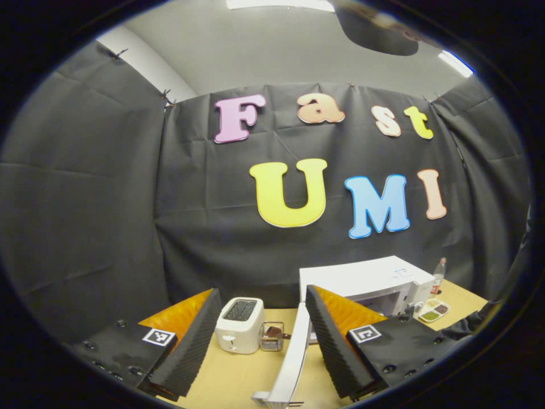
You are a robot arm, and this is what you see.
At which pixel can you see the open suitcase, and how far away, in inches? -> I don't see any open suitcase in this image.
If you measured straight from point x=353, y=298 to point x=226, y=276 with a ruler, what would you get? -> 22.1 inches
Locate a white toaster with one point. -> x=239, y=324
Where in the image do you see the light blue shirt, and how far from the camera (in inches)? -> I can't tell, because I don't see any light blue shirt.
